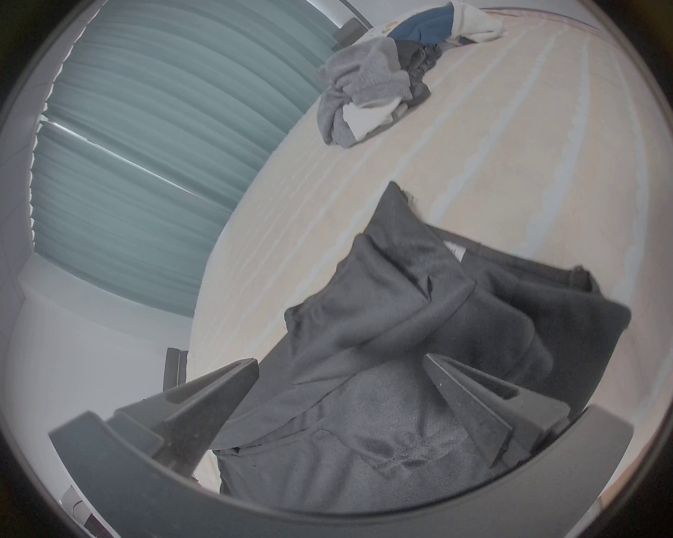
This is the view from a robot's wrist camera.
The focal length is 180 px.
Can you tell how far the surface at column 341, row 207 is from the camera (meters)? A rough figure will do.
Approximately 0.24 m.
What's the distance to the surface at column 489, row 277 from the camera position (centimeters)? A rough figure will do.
Roughly 10 cm from the viewpoint.
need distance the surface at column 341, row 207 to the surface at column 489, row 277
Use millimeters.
Looks like 192 mm.
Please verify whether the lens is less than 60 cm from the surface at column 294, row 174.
yes
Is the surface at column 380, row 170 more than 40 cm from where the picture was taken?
no
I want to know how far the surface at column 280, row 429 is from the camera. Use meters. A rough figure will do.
About 0.17 m.
